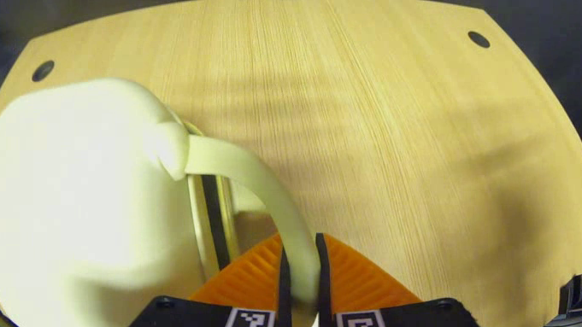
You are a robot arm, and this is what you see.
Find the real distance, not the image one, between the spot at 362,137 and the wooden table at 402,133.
5.7 cm
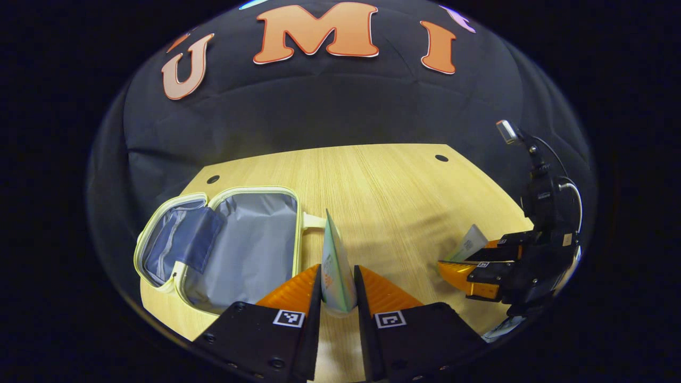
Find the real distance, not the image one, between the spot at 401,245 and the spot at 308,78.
55.9 cm
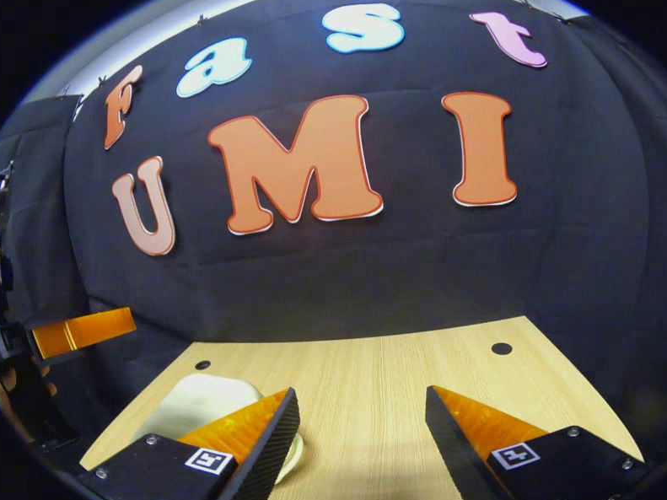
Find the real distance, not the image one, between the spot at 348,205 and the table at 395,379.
43.1 cm
